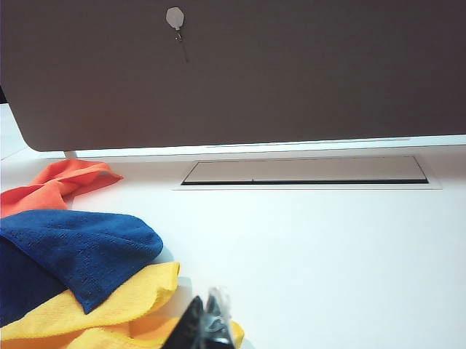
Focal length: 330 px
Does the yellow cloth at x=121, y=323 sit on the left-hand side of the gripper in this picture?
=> yes
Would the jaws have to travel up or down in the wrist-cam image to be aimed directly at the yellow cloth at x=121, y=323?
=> down
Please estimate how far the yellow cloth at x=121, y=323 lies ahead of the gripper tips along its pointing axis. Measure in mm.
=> 99 millimeters
